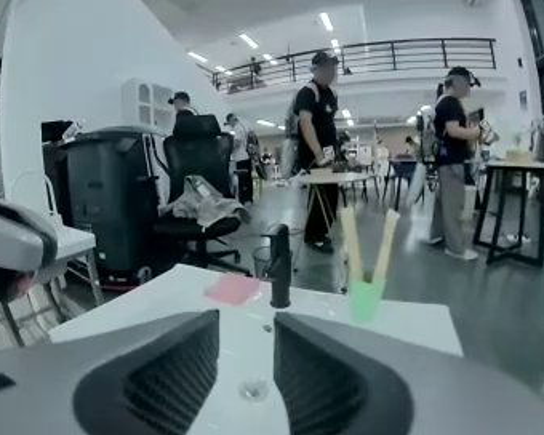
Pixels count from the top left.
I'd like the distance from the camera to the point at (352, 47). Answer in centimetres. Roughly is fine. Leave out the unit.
507
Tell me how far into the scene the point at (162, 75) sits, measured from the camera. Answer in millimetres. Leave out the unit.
2915
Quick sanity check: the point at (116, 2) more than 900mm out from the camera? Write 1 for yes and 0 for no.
1
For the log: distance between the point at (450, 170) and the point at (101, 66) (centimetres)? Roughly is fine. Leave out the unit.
358
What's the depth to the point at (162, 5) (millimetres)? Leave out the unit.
4859
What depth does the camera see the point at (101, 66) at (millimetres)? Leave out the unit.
2019
